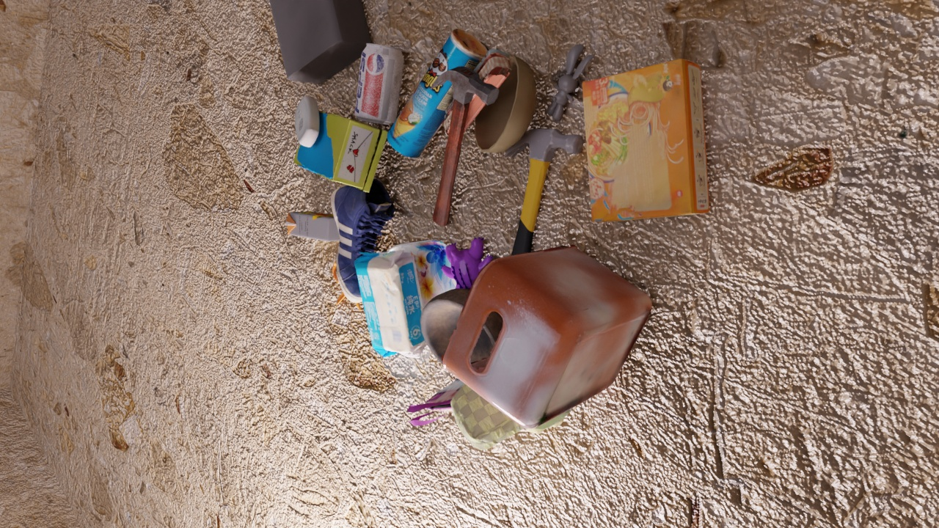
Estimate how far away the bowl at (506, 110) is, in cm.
104.6
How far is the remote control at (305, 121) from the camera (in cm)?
128.0
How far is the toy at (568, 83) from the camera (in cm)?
100.7
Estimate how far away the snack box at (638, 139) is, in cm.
90.7
